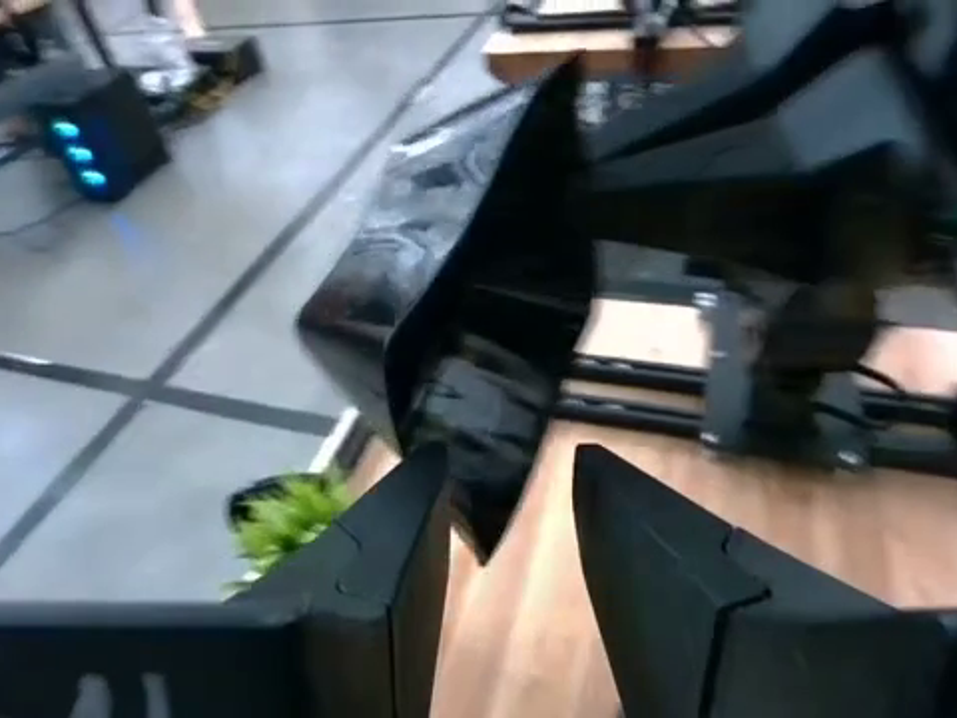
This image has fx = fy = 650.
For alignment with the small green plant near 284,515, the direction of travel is left.
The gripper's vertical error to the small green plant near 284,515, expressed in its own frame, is 17.8 cm down.
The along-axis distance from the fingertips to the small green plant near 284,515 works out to 26.0 cm.
